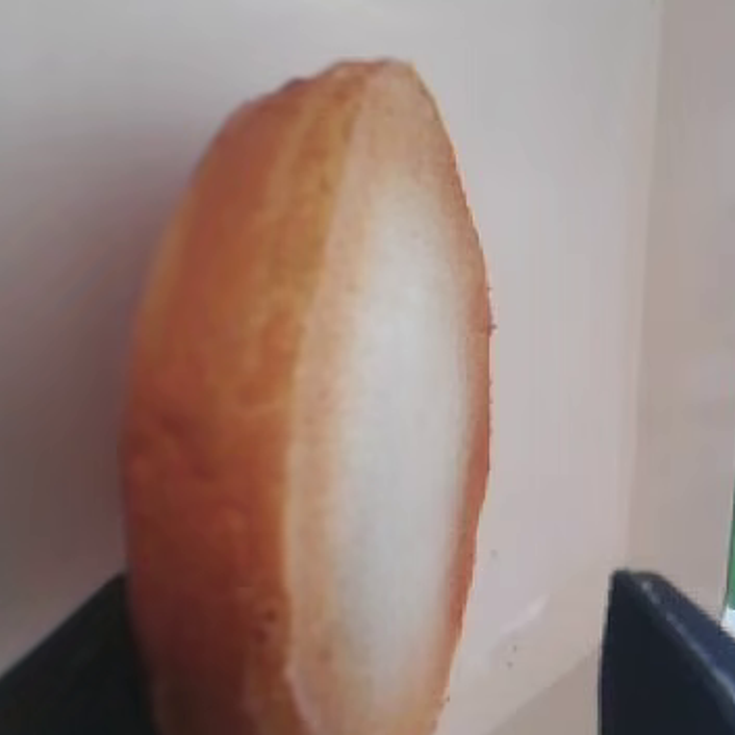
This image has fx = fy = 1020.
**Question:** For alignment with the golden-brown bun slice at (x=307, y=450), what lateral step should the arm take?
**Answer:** 0.8 centimetres to the left.

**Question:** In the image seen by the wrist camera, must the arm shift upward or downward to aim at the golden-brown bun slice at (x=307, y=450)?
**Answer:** Up.

